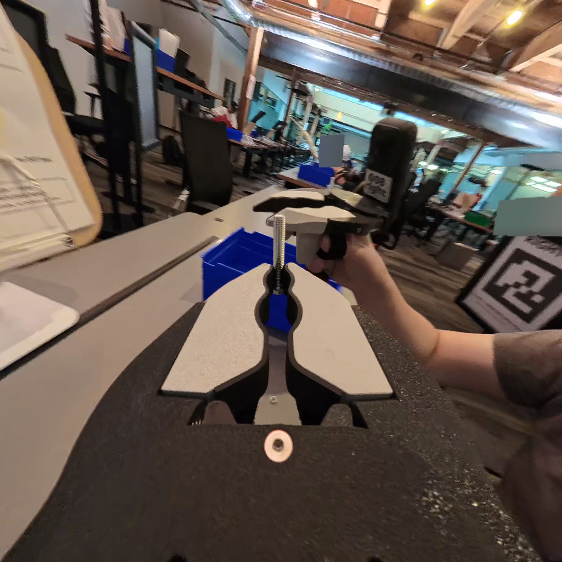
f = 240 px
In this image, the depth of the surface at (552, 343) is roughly 333 millimeters.
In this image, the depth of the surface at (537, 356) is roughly 336 millimeters.
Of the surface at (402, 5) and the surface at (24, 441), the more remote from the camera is the surface at (402, 5).
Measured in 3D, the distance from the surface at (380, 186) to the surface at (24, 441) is 456 millimeters.
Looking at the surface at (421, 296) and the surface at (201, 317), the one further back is the surface at (421, 296).
